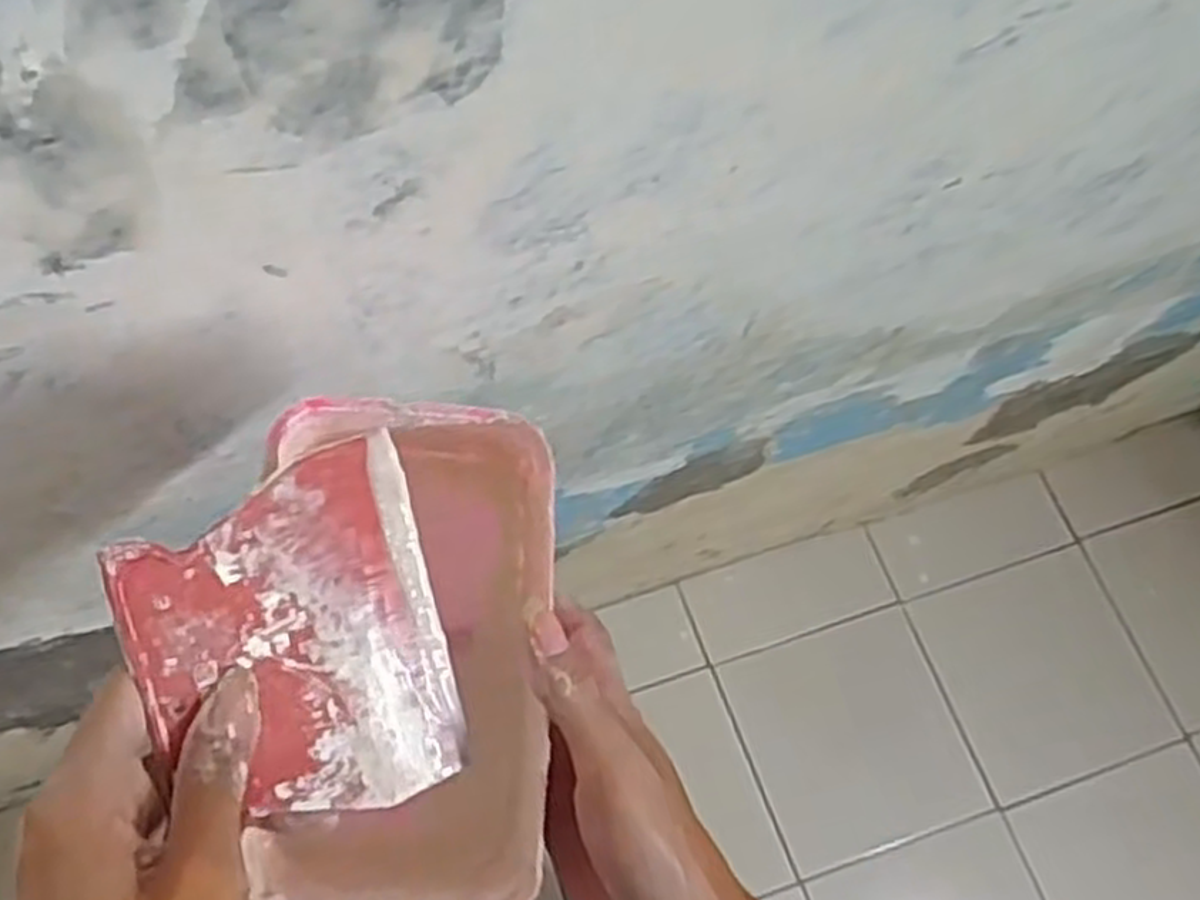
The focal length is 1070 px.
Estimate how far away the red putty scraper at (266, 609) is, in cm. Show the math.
Opposite edges: (287, 465), (390, 807)
Actual size: about 11.9 cm
Apparent size = sqrt((390 - 287)^2 + (807 - 465)^2) = 357 px
Distance = focal length * actual size / apparent size = 1070 * 11.9 / 357 = 35.7 cm
